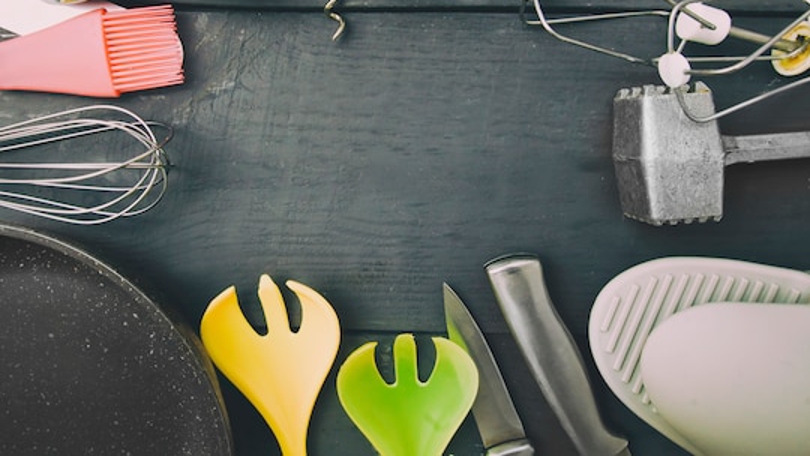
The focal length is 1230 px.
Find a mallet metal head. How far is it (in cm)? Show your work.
Position in the image: (668, 155)
Endpoints: (651, 86), (683, 221)
Span in the image = sqrt((683 - 651)^2 + (221 - 86)^2) = 139 px
Actual span ≈ 6.7 cm
Distance = focal length * actual span / span in the image = 1230 * 6.7 / 139 = 59.3 cm
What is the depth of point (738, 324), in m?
0.584
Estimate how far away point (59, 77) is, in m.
0.624
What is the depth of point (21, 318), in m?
0.638
